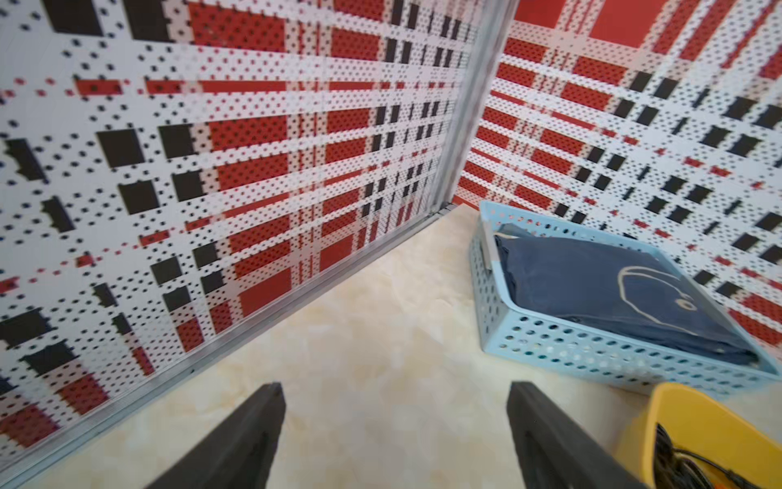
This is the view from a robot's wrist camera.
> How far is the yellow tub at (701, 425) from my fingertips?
346 mm.
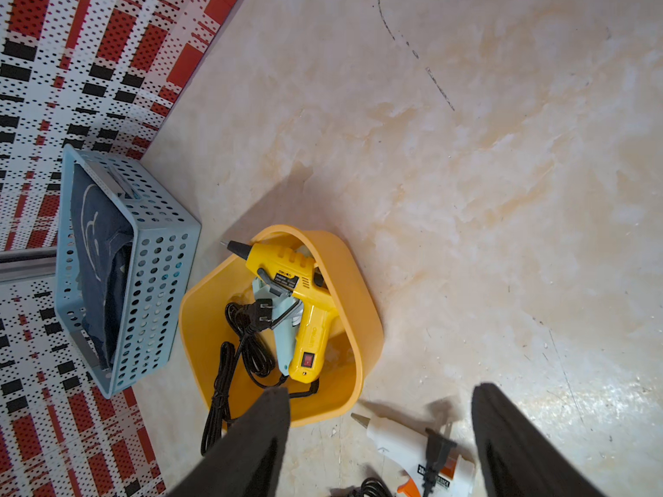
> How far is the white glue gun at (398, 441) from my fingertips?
226 mm.
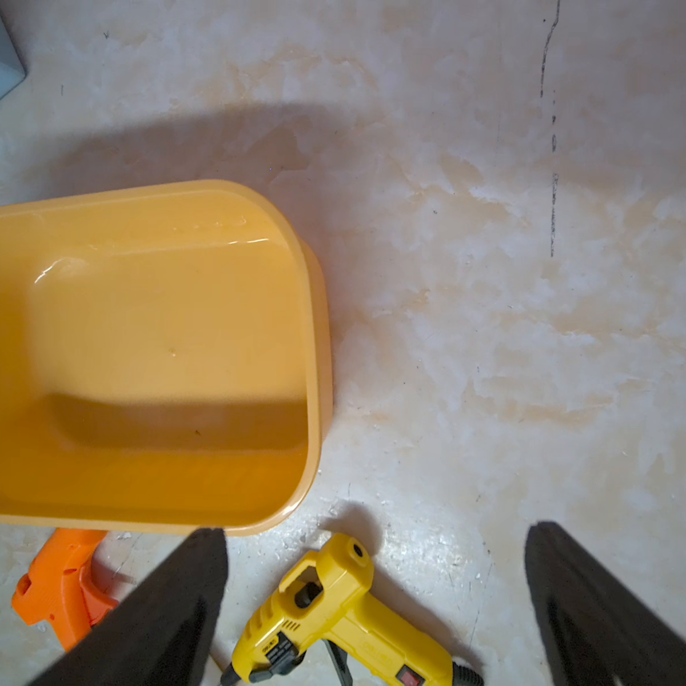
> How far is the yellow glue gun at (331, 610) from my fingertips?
174 mm.
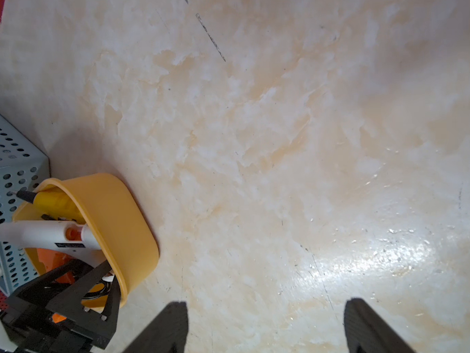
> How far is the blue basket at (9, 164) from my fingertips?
440 mm.
